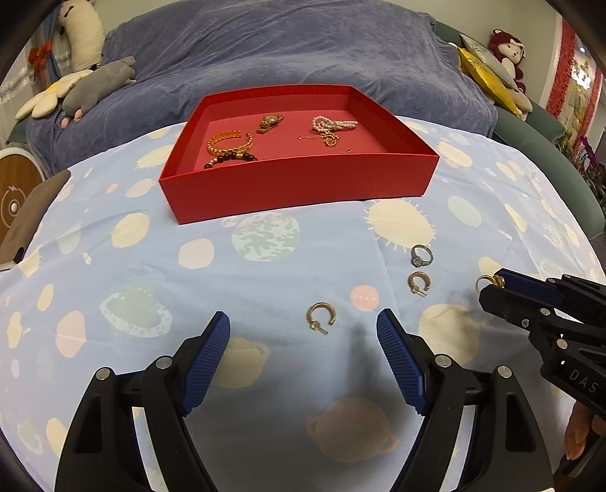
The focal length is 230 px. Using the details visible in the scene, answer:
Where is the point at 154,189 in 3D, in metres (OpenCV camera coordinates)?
(-0.163, -0.071, 0.212)

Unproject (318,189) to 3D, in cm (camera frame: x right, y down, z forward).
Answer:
(1.2, -5.3, 18.6)

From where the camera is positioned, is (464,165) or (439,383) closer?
(439,383)

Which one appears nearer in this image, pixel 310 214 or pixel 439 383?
pixel 439 383

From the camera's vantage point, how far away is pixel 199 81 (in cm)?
57.2

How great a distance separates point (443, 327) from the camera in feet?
0.453

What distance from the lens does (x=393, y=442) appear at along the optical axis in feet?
0.313

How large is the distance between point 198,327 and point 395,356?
115 mm

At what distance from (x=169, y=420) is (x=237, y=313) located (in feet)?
0.317

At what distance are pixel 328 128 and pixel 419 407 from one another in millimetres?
315

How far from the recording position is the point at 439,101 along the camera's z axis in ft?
2.260

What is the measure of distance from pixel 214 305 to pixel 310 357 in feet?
0.228

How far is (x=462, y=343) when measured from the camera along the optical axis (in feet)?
0.427

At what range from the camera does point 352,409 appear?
0.109m

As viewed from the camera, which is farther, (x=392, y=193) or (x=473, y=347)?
(x=392, y=193)

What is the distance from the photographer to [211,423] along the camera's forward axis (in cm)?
9.9

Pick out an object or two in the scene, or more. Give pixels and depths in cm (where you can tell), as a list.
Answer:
- dark flat case (33, 215)
- red tray (299, 187): 18.0 cm
- gold hoop earring (321, 316)
- silver ring (420, 256)
- blue-covered sofa (288, 49)

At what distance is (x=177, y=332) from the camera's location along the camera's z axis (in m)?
0.130
